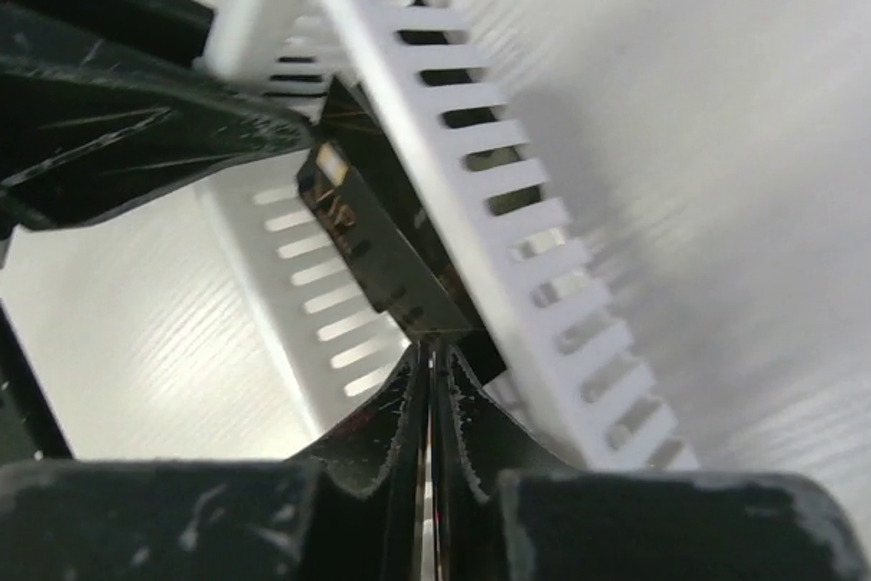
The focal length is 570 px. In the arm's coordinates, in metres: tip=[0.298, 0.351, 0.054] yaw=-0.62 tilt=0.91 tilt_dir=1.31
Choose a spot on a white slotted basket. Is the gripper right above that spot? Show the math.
White slotted basket: at (299, 16)
Where the gripper would land: (484, 337)
Offset right in the image: about -0.025 m
Offset up in the image: about 0.083 m
Image right, in the arm's axes = (cos(yaw), sin(yaw)) = (cos(-0.62), sin(-0.62)) = (0.814, -0.581)
Image up, in the arm's axes = (-sin(yaw), cos(yaw)) = (0.581, 0.814)
Move = offset right * image right + offset up * image up = -0.025 * (0.814, -0.581) + 0.083 * (0.581, 0.814) = (0.028, 0.082) m
Target = tip + move = (0.298, 0.351) + (0.028, 0.082) = (0.326, 0.433) m
Distance to move = sqrt(0.028^2 + 0.082^2) = 0.087 m
Lined up (within 0.02 m)? 0.087 >= 0.02, so no
